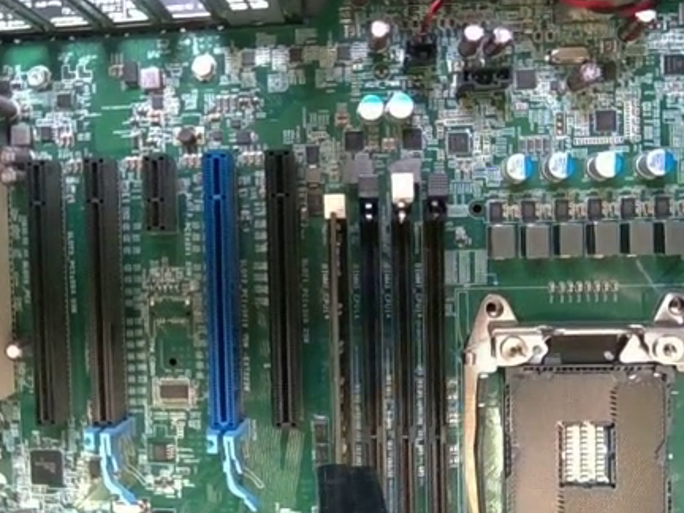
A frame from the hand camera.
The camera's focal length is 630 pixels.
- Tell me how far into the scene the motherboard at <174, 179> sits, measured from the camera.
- Approximately 20.7 cm
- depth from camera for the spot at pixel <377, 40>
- Approximately 19.5 cm
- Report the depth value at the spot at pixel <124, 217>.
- Approximately 21.0 cm
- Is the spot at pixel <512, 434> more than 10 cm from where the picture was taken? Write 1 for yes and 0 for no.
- 1
